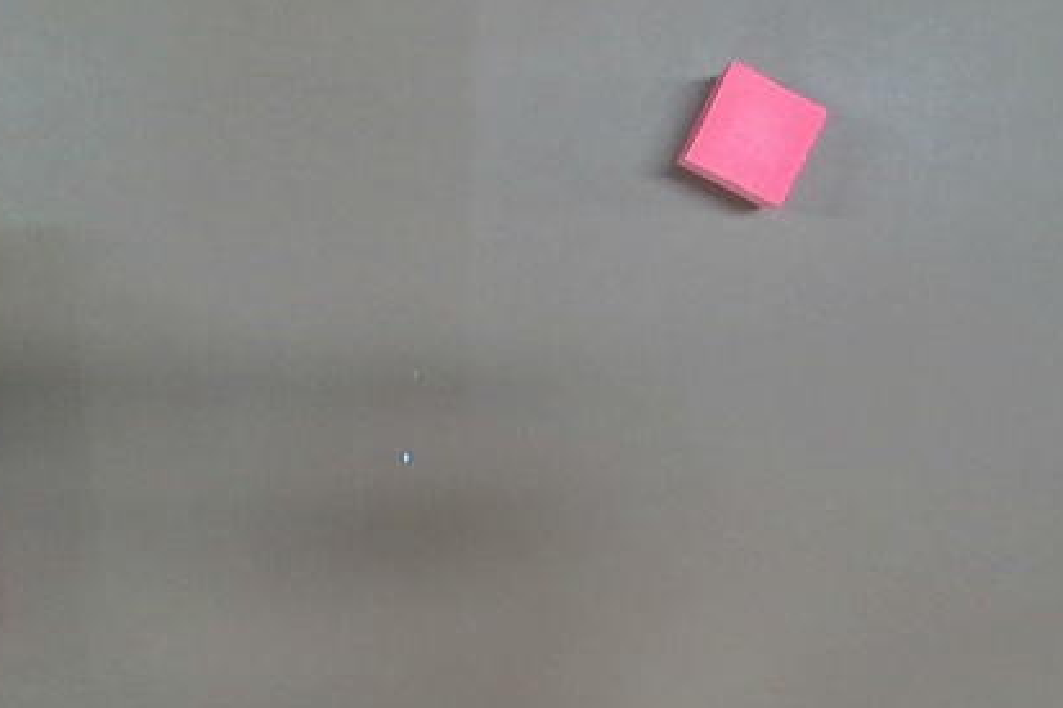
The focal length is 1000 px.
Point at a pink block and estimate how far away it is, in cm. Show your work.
Location: (752, 135)
Edges: (726, 186), (778, 86)
Span in the image = √((778 − 726)² + (186 − 86)²) = 113 px
True span ≈ 6.1 cm
Distance = focal length × true span / span in the image = 1000 × 6.1 / 113 = 54.0 cm
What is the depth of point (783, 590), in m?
0.66
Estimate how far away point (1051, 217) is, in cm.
61.4
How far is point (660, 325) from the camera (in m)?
0.63
